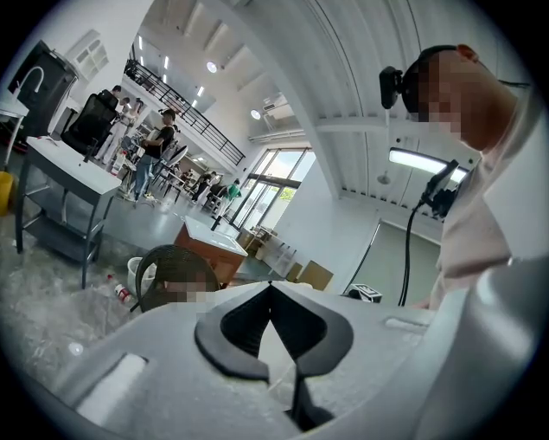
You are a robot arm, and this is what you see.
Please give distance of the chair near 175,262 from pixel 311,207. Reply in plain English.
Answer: As the crow flies, the chair near 175,262 to pixel 311,207 is 3.4m.
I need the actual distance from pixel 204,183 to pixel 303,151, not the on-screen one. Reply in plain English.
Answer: Going straight from pixel 204,183 to pixel 303,151 covers 4.5m.
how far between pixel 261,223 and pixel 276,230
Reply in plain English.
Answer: distance from pixel 261,223 to pixel 276,230 is roughly 1.0m
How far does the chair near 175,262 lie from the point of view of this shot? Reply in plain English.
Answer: Looking through the camera, the chair near 175,262 is about 0.8m away.
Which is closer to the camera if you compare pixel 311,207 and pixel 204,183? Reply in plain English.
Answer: For pixel 311,207 versus pixel 204,183, closer to the camera is pixel 311,207.
